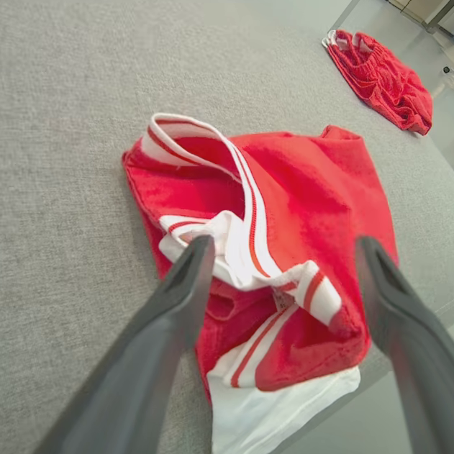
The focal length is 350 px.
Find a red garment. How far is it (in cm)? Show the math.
Location: (386, 85)
Edges: (329, 34), (431, 123)
Span in the image = sqrt((431 - 329)^2 + (123 - 34)^2) = 135 px
Real span: about 19.5 cm
Distance from the camera = focal length * real span / span in the image = 350 * 19.5 / 135 = 50.6 cm
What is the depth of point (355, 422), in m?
0.623
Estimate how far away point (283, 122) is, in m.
0.300
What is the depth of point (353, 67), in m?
0.465
